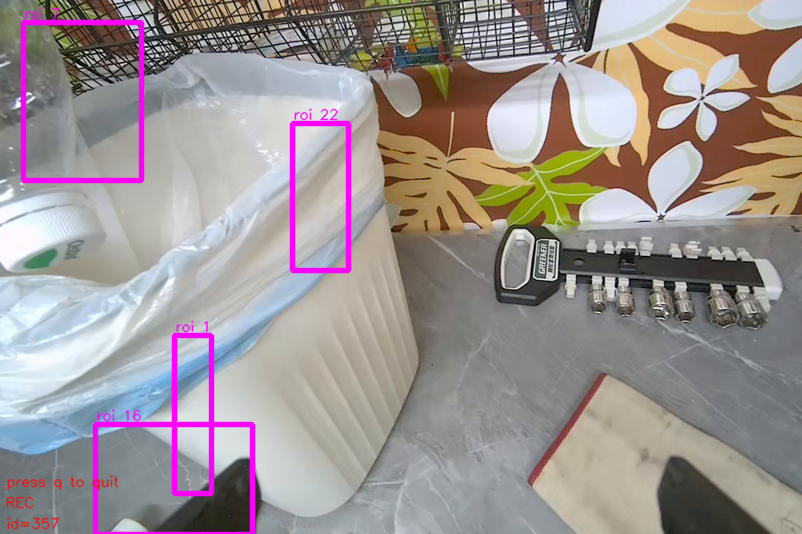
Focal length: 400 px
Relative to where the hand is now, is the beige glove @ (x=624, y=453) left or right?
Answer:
Confirmed: right.
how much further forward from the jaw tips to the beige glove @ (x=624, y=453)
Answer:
About 17.5 cm.
